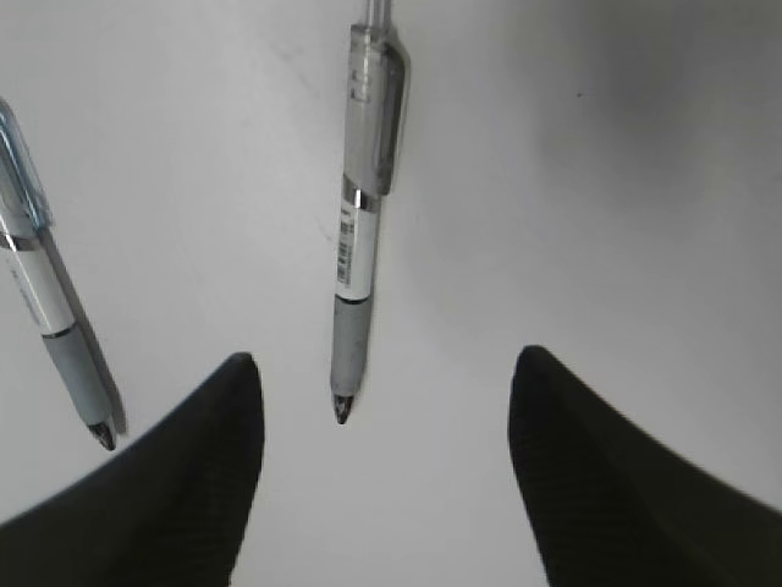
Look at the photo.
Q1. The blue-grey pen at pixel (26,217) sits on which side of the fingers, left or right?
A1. Left

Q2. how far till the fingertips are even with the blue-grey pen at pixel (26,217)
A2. 3.2 inches

